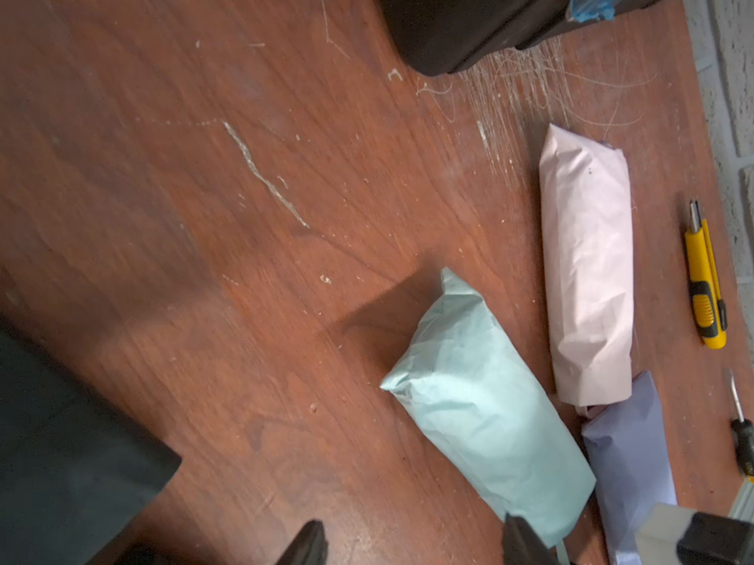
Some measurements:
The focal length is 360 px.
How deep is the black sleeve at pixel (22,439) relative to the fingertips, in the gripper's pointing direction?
1.8 centimetres
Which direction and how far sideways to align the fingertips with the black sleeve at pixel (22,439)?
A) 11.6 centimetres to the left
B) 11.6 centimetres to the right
A)
